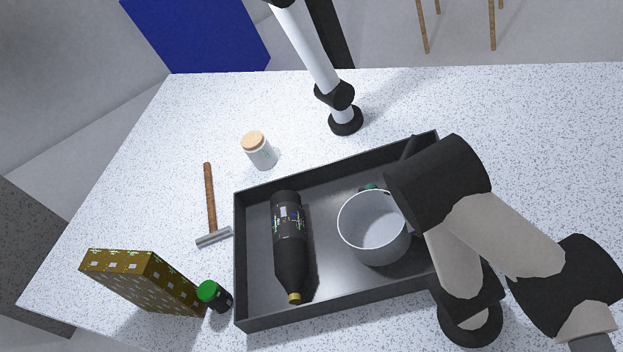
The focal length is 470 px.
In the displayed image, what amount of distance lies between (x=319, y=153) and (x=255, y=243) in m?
0.343

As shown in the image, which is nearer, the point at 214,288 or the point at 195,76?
the point at 214,288

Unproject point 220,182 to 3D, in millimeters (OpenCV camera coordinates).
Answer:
(-298, 23, 1514)

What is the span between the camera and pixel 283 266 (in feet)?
3.734

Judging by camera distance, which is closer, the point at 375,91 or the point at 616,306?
the point at 616,306

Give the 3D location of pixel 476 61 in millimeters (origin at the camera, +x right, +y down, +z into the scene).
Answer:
(949, -661, 2679)

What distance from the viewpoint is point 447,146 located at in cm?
62.5

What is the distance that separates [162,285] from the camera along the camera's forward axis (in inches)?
42.83

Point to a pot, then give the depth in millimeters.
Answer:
[375,223], 1220 millimeters

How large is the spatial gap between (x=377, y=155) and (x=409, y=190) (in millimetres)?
699

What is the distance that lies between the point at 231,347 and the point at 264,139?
599 millimetres

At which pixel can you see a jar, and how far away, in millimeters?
(258, 149), 1402 millimeters

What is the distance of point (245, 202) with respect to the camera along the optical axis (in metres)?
1.397

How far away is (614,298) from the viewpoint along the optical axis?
602 mm

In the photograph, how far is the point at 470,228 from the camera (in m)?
0.620

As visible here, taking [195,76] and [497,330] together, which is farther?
[195,76]

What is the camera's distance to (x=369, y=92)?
5.023ft

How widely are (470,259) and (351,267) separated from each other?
0.459 metres

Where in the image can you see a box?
[144,281]

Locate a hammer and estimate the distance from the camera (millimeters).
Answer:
[211, 212], 1416 millimeters

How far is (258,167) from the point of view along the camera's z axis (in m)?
1.468
